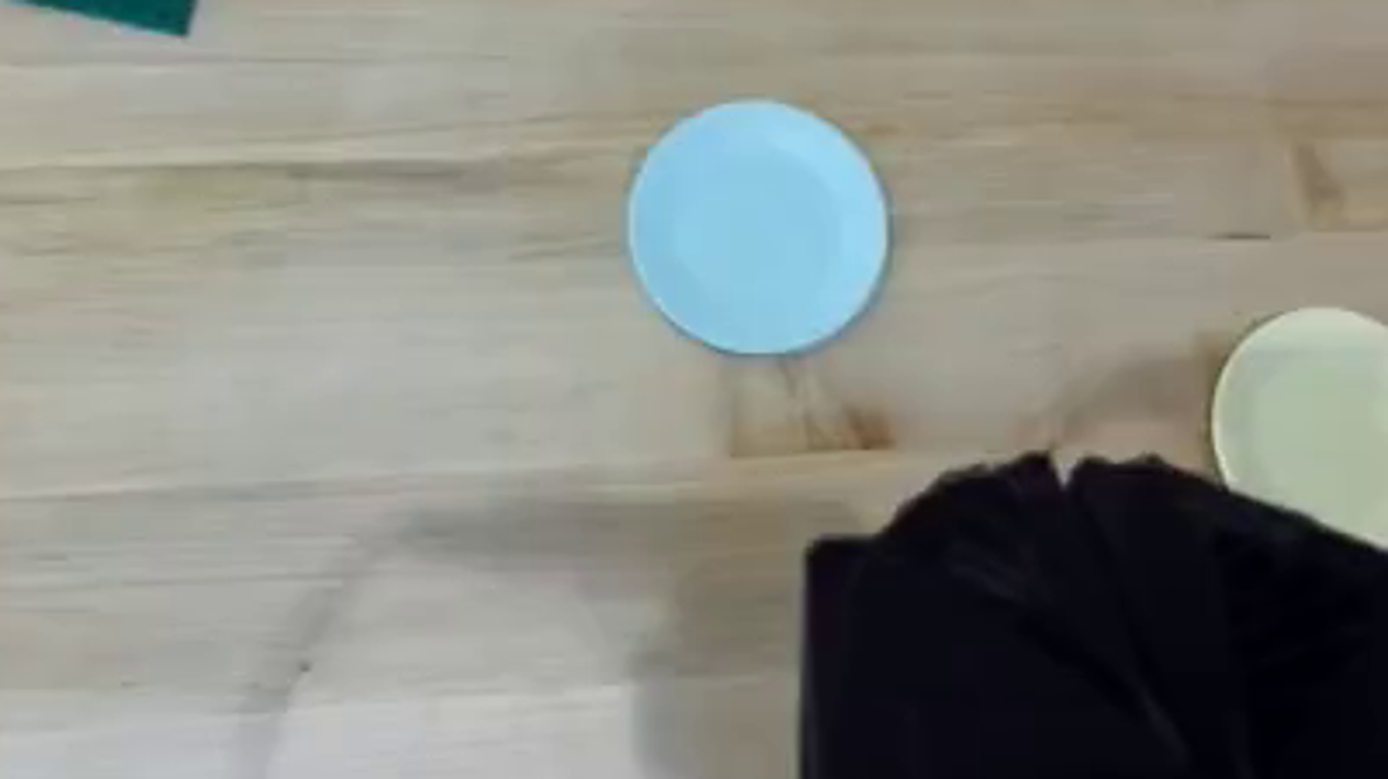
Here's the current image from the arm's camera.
The span of the light blue plate at (759, 195) from edge to edge is 4.5 inches.
